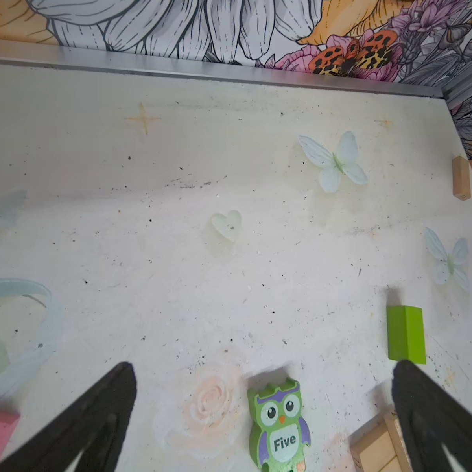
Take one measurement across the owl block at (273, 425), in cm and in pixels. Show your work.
Real size: about 5.2 cm
Edges: (252, 426), (307, 424)
Size in the image = sqrt((307 - 252)^2 + (426 - 424)^2) = 55 px
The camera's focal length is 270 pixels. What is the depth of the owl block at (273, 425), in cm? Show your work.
Depth = focal length * real size / size in the image = 270 * 5.2 / 55 = 25.5 cm
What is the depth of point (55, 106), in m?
0.250
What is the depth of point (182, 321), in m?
0.247
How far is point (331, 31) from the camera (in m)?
0.364
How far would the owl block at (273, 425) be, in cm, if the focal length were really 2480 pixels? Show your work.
Depth = focal length * real size / size in the image = 2480 * 5.2 / 55 = 234.5 cm
